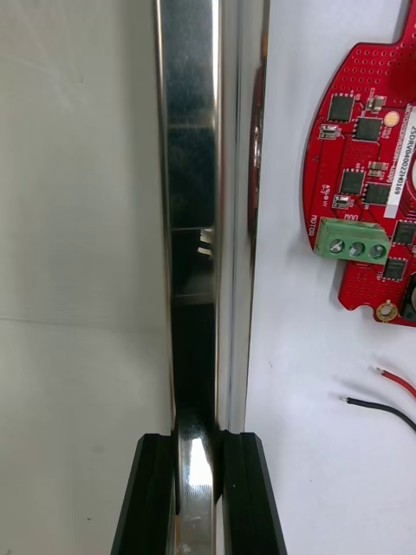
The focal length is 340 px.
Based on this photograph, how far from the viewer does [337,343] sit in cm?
11.5

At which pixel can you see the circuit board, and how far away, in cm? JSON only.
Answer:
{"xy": [368, 183], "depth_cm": 9.4}

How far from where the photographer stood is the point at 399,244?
3.79 inches

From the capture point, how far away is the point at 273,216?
0.328ft

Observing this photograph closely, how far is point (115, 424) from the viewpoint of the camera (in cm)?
12.8

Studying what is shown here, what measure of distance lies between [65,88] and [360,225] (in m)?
0.088

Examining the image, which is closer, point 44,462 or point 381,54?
point 381,54

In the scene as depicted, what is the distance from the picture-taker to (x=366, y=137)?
3.55 inches

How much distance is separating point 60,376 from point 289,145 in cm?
10.7

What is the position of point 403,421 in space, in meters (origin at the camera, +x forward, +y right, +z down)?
(0.127, 0.076, 0.054)

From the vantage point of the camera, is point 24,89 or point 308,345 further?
point 308,345

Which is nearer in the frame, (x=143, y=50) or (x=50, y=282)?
(x=143, y=50)

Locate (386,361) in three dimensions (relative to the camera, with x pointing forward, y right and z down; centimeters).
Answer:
(11.7, 6.4, 2.9)

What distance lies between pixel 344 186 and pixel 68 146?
0.077m

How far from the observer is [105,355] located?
11.7 cm

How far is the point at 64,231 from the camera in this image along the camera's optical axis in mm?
102

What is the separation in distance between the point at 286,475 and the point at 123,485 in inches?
2.63

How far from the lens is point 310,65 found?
86 mm
